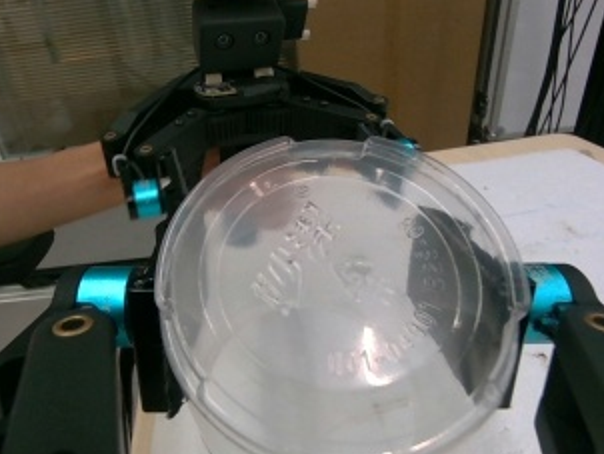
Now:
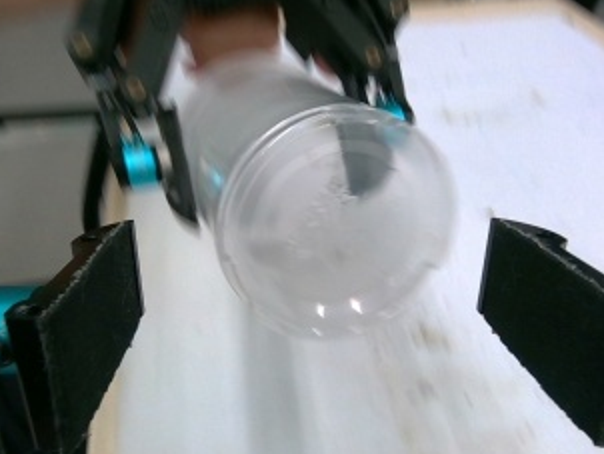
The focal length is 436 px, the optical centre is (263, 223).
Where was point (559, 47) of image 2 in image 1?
[583, 177]
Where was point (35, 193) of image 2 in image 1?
hidden
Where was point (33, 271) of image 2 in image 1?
hidden
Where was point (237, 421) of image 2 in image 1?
out of view
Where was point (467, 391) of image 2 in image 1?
out of view
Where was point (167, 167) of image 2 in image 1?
moved
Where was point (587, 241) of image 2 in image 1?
out of view
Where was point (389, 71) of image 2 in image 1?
moved
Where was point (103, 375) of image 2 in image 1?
on the gripper
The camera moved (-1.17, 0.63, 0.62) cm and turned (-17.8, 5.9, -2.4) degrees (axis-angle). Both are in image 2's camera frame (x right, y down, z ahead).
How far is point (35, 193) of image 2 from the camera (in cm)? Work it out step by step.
Match in image 1: hidden, so can't triangulate
Estimated depth ≈ 121.0 cm
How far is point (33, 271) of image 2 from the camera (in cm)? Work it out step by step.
Match in image 1: hidden, so can't triangulate
Estimated depth ≈ 104.0 cm
